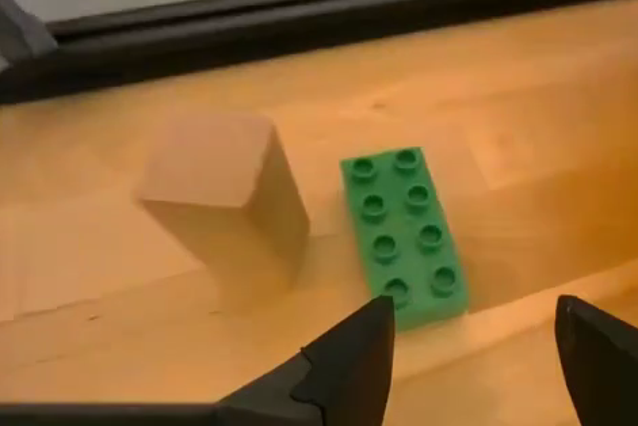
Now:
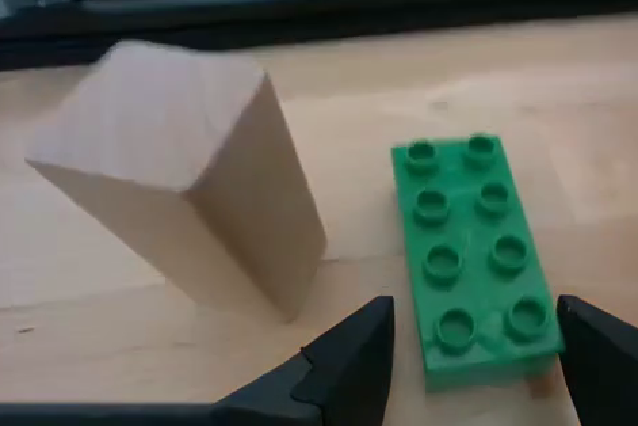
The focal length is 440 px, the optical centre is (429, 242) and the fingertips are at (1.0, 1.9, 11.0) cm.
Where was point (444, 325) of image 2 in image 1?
[388, 289]
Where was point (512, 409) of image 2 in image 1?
[438, 339]
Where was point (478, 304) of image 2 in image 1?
[410, 274]
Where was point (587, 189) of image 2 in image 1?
[494, 163]
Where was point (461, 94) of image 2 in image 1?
[394, 95]
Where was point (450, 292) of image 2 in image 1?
[390, 267]
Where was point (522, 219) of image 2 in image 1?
[439, 209]
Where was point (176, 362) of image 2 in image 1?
[214, 327]
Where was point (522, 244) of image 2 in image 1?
[439, 230]
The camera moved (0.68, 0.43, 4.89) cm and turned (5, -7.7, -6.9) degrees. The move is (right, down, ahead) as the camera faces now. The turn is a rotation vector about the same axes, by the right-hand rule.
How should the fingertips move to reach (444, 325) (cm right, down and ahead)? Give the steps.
In image 1: (388, 289)
Lens distortion: small
Without the rotation = (388, 289) rotated by (-5, 7.7, 6.9) degrees = (439, 326)
Disparity in x = 439 - 444 = -5 px, too small to triangulate
Depth ≈ 9.5 cm
Right of the camera = (x - centre x) * depth / focal length = (444 - 429) * 9.5 / 440 = 0.3 cm
Down from the camera = (y - centre y) * depth / focal length = (325 - 242) * 9.5 / 440 = 1.8 cm
Offset = (right, down, depth) - fingertips = (0.3, 1.8, 9.5) - (1.0, 1.9, 11.0) = (-0.7, -0.1, -1.5) cm
Between the fingers? yes
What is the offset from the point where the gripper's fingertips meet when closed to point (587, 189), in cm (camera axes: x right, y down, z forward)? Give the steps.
In image 1: (494, 163)
Lens distortion: small
Without the rotation = (494, 163) rotated by (-5, 7.7, 6.9) degrees = (562, 212)
Disparity in x = 562 - 587 = -25 px
Pixels from centre = 562 - 429 = 133 px
Depth = (focal length * move right - pixels from centre * move ahead) / disparity = (440 * 0.68 - 133 * 4.89) / (-25) = (299.2 - 650.37) / (-25) = -351.17 / (-25) = 14.0 cm
Right of the camera = (x - centre x) * depth / focal length = (587 - 429) * 14.0 / 440 = 5.0 cm
Down from the camera = (y - centre y) * depth / focal length = (189 - 242) * 14.0 / 440 = -1.7 cm
Offset = (right, down, depth) - fingertips = (5.0, -1.7, 14.0) - (1.0, 1.9, 11.0) = (4.0, -3.6, 3.0) cm
Between the fingers? no
